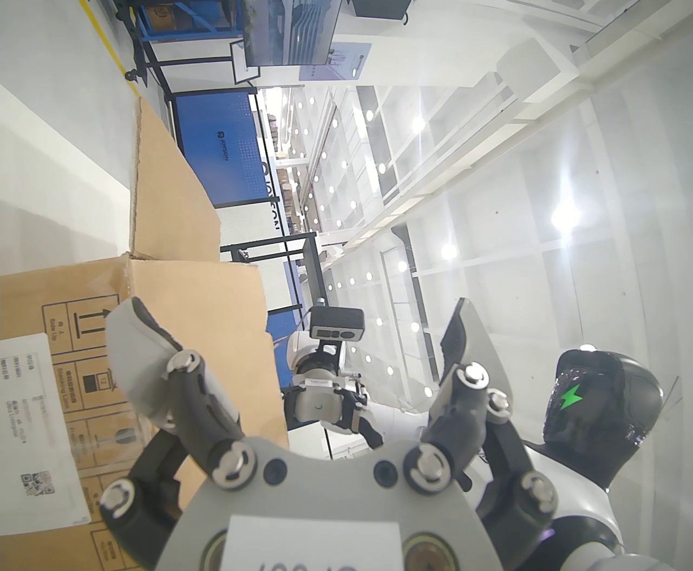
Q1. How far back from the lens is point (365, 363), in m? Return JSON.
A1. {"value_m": 6.85}

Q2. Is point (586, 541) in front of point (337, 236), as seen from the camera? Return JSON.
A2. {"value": true}

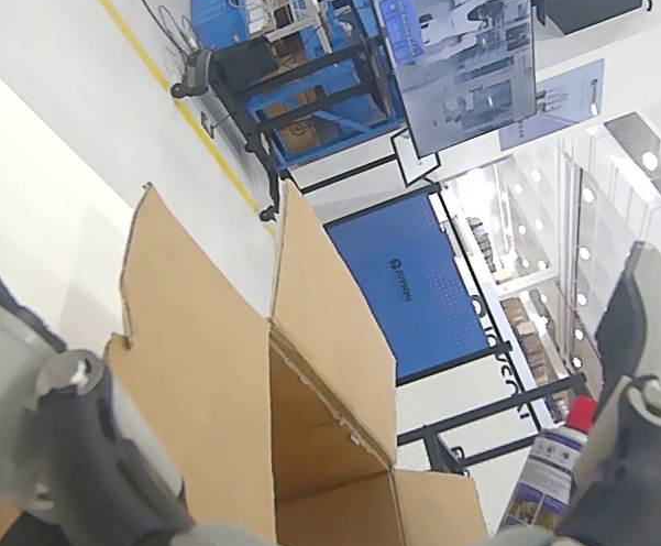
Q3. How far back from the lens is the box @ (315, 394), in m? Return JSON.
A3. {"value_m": 0.39}

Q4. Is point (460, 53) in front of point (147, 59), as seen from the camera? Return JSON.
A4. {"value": false}

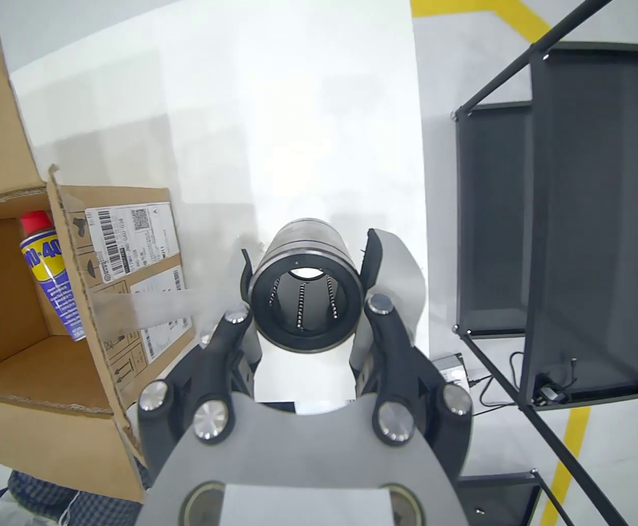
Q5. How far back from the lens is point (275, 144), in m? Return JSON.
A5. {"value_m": 0.31}

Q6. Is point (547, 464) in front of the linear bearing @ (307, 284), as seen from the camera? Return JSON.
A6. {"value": false}

